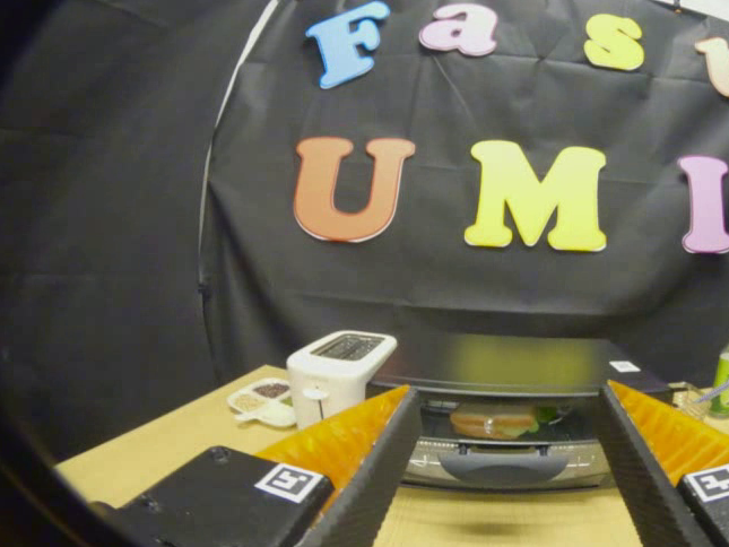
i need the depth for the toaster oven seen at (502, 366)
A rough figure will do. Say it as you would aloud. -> Four hundred ten millimetres.
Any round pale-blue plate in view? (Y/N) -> N.
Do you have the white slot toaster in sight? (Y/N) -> Y.
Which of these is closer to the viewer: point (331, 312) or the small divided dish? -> The small divided dish.
